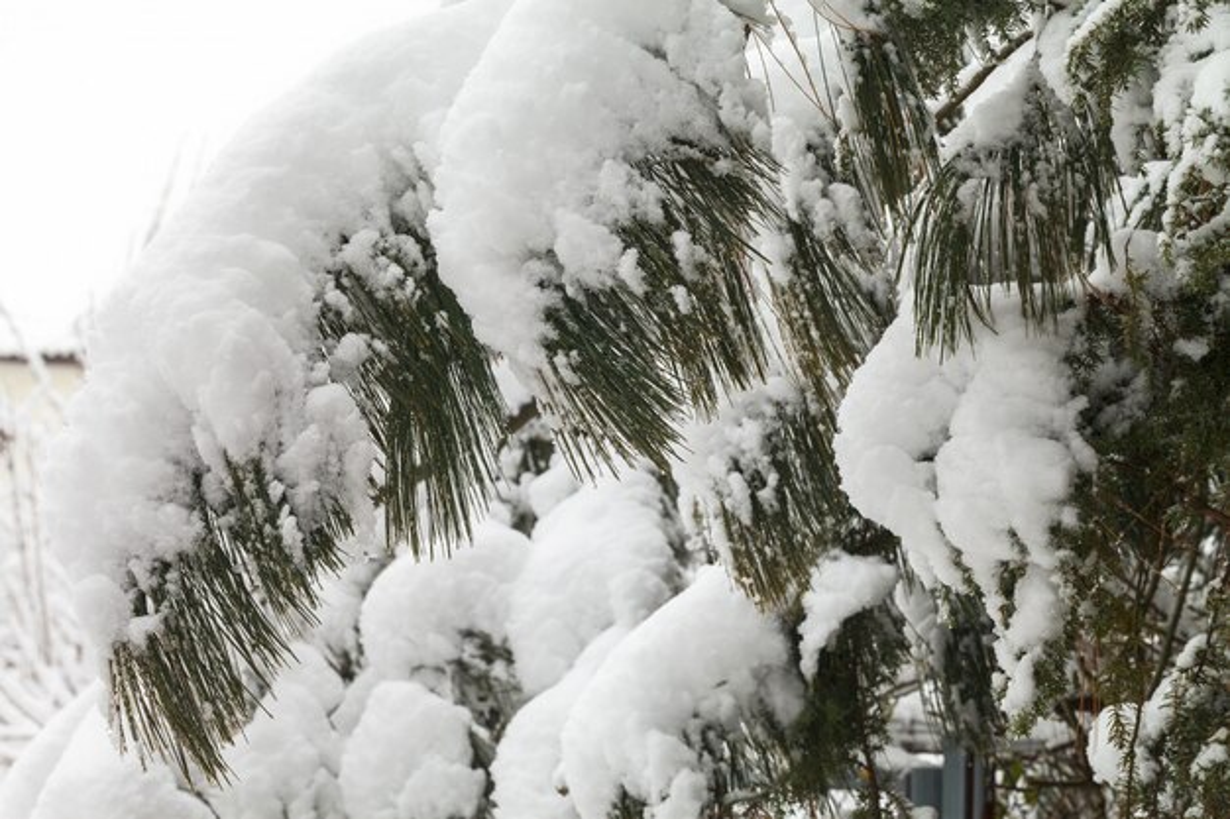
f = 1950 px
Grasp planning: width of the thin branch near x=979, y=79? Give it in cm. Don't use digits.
one centimetre

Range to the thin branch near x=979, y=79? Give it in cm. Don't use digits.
one hundred sixty-three centimetres

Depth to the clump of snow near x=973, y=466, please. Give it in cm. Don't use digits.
one hundred thirty centimetres

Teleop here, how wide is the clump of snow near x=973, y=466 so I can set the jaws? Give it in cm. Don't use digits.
sixteen centimetres

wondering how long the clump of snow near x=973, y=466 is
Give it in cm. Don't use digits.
twenty-seven centimetres

